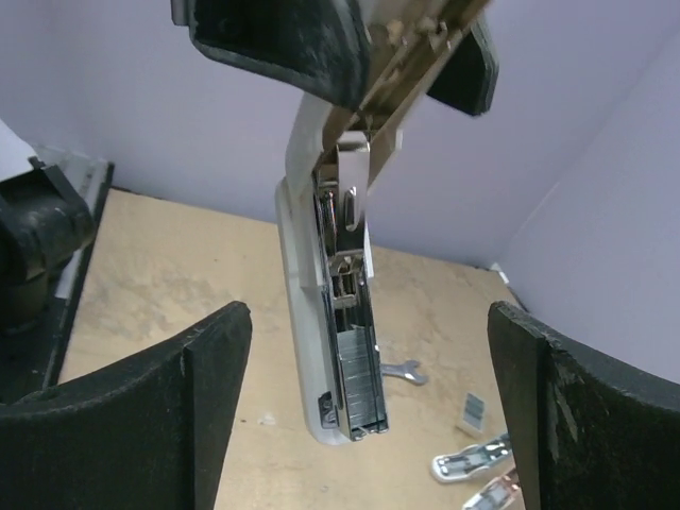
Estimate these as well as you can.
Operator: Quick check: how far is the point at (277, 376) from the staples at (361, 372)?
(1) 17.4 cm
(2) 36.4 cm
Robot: 2
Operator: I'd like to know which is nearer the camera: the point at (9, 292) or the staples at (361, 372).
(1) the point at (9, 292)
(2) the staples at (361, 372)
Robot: 2
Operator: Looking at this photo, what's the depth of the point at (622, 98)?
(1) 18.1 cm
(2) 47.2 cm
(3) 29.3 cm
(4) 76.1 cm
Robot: 4
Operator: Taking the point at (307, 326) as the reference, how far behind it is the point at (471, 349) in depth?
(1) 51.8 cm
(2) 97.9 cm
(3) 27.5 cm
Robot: 1
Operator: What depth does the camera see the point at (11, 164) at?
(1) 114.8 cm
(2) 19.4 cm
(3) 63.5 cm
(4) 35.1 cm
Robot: 4
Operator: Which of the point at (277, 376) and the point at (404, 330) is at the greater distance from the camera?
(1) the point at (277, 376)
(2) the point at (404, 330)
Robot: 2
